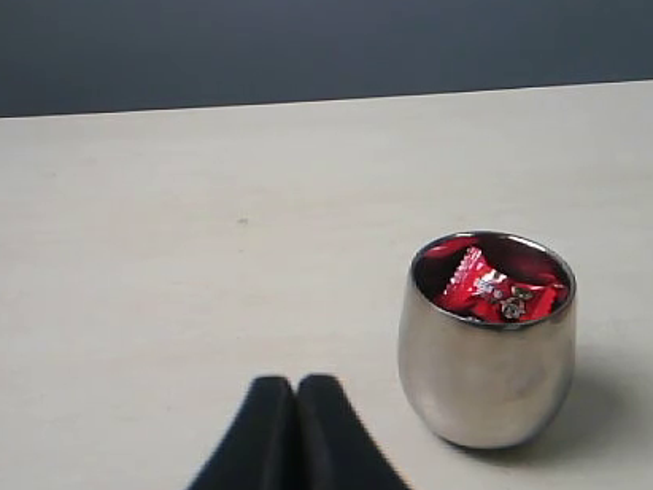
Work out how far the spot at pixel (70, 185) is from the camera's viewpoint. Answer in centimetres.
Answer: roughly 60.0cm
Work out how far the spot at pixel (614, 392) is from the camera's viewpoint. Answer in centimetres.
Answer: roughly 40.2cm
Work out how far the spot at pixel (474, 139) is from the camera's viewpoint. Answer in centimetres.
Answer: roughly 65.3cm
